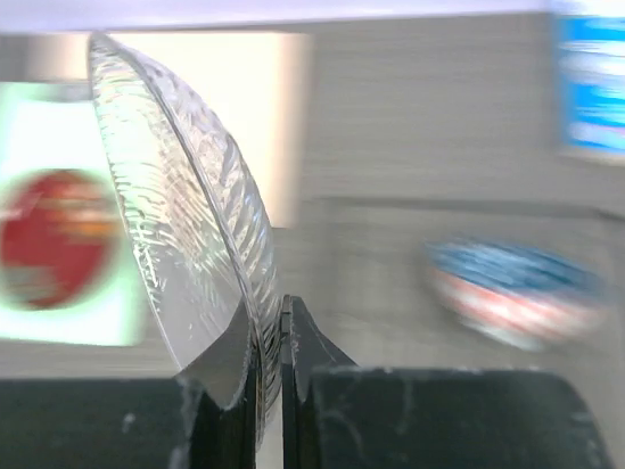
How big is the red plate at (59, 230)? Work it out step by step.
Physical span ≈ 15.2 cm
Opposite edges: (23, 302), (86, 177)
Span in pixels = sqrt((86 - 23)^2 + (302 - 177)^2) = 140 px
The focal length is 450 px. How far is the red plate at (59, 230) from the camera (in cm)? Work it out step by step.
Distance from the camera = focal length * physical span / span in pixels = 450 * 15.2 / 140 = 48.9 cm
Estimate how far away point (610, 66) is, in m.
0.482
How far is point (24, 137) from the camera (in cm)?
54.7
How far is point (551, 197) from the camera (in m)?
0.455
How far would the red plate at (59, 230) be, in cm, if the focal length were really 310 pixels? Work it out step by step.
Distance from the camera = focal length * physical span / span in pixels = 310 * 15.2 / 140 = 33.7 cm
